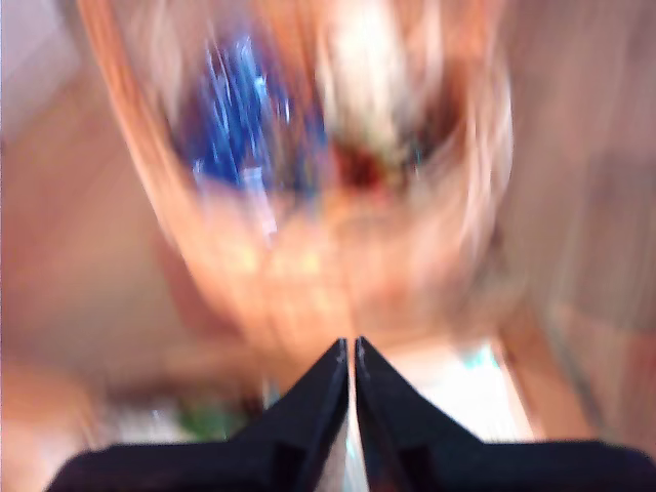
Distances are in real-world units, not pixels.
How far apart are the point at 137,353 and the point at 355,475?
0.512ft

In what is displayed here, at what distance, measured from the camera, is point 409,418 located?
0.284 feet

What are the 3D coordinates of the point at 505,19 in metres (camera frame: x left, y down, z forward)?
(-0.156, -0.211, 0.425)

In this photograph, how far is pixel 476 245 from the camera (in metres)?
0.315

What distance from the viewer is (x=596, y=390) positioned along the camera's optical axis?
0.264m

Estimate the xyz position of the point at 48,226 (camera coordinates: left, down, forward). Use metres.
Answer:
(0.220, -0.020, 0.358)

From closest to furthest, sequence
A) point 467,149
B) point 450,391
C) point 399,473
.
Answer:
point 399,473 < point 467,149 < point 450,391

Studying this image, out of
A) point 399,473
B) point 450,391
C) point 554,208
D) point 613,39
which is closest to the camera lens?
point 399,473

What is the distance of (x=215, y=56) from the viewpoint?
275 mm

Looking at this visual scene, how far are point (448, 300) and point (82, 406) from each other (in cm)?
23.6

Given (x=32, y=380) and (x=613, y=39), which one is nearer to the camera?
(x=32, y=380)

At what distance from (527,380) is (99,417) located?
0.255 meters

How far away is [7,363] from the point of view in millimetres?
304

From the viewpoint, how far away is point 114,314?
0.315 meters

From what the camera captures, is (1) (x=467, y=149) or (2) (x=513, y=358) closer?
(1) (x=467, y=149)

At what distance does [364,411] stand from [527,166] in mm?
290

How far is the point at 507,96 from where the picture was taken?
1.244 feet

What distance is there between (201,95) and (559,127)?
0.265 meters

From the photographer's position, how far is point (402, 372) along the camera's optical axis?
277 mm

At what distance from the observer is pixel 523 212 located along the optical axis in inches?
12.78

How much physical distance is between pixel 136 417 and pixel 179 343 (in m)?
0.049

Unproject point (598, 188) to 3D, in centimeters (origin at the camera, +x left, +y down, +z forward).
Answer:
(-18.5, -4.5, 32.9)
